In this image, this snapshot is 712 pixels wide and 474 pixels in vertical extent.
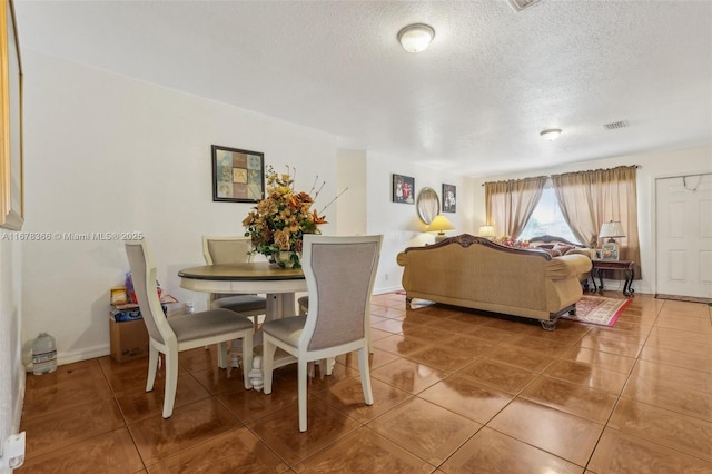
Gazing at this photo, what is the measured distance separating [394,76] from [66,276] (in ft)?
10.0

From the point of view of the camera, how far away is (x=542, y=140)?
183 inches

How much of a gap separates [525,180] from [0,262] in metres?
7.36

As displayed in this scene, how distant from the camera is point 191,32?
7.30ft

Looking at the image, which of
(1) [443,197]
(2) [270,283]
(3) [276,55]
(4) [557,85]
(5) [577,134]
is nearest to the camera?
(2) [270,283]

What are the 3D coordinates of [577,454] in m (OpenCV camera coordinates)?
(0.96, 0.94, 1.44)

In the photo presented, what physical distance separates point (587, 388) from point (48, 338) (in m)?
3.63

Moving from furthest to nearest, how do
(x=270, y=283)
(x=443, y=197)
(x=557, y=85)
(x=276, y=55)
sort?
(x=443, y=197) → (x=557, y=85) → (x=276, y=55) → (x=270, y=283)

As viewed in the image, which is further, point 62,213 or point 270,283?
point 62,213

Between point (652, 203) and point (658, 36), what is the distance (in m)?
4.23

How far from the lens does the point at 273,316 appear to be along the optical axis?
7.97ft

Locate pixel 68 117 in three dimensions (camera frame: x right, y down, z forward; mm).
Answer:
(-2198, -914, 2529)

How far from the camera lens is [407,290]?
4535mm

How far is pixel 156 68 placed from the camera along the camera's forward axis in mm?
2668

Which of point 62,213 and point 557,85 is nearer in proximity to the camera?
point 62,213

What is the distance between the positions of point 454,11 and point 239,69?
169 cm

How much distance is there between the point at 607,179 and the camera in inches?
225

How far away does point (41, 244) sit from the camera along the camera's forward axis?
7.97 feet

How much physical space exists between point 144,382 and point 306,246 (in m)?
1.60

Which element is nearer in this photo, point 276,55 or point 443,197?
point 276,55

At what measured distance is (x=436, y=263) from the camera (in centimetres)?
416

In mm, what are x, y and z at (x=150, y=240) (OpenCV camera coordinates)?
(-1794, 34, 2893)

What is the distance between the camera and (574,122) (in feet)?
12.9
